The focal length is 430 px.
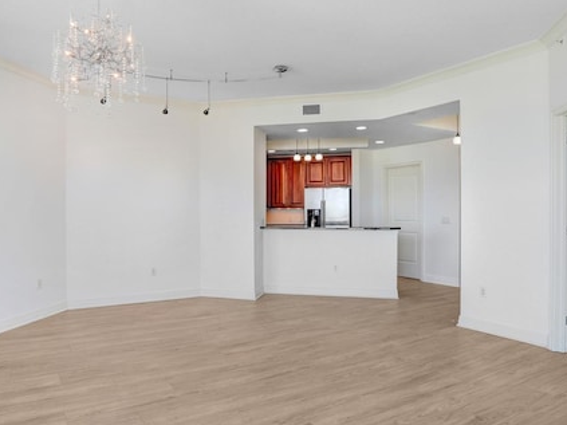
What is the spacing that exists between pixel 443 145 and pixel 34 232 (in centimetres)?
669

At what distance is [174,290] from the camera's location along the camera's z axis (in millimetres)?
6261

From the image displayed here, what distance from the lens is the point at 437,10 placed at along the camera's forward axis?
11.7 feet

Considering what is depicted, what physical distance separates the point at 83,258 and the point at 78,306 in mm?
642

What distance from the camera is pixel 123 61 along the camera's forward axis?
3.12m

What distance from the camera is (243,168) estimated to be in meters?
6.34

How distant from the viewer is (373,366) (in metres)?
3.71

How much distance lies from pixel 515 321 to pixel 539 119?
2.01 m

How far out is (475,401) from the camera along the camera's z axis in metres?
3.08

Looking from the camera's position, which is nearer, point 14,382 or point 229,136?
point 14,382

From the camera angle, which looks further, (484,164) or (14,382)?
(484,164)

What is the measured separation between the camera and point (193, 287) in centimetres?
643

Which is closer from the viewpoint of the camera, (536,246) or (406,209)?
(536,246)

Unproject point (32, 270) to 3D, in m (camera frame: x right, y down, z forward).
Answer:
(-2.97, 0.68, 4.88)

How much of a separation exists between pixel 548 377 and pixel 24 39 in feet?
17.6

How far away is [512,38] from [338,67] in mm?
1690

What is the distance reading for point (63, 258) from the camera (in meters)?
5.43

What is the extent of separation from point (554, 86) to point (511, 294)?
2049mm

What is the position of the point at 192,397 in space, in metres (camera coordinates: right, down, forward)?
(-0.65, 1.32, 3.04)

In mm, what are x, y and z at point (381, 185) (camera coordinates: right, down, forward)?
(1944, -541, 8847)

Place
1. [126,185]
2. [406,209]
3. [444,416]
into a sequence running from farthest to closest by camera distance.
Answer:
[406,209]
[126,185]
[444,416]

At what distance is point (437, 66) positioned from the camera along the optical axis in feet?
16.3

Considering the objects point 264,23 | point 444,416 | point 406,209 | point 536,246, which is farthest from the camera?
point 406,209
